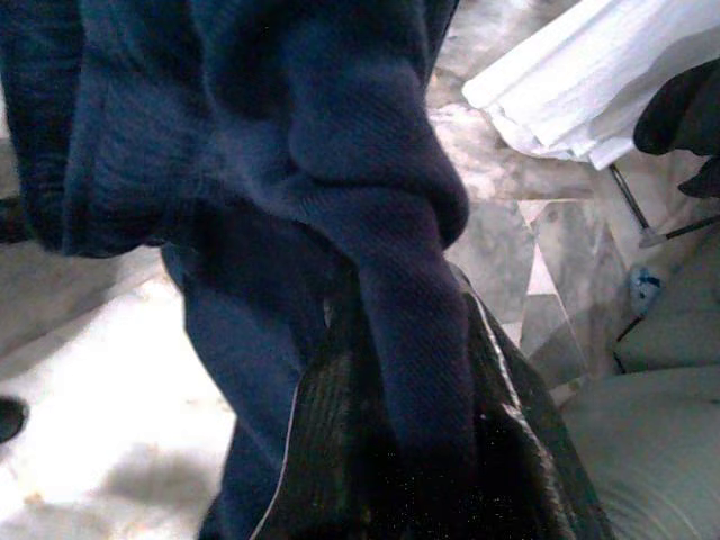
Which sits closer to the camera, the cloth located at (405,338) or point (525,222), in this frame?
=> cloth located at (405,338)
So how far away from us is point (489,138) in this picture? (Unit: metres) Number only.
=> 1.127
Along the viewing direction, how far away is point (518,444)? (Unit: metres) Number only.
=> 0.055
